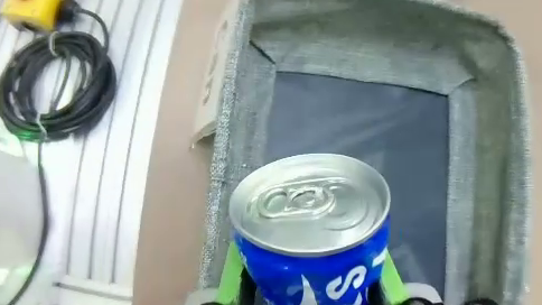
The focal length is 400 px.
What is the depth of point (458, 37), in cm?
32.2
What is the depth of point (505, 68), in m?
0.30
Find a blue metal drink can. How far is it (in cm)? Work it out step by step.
Pixel: (309, 212)
Edge pixels: (250, 274), (380, 274)
Span in the image = 380 − 250 = 130 px
Real span ≈ 3.8 cm
Depth = focal length × real span / span in the image = 400 × 3.8 / 130 = 11.7 cm
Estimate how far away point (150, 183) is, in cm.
30.6
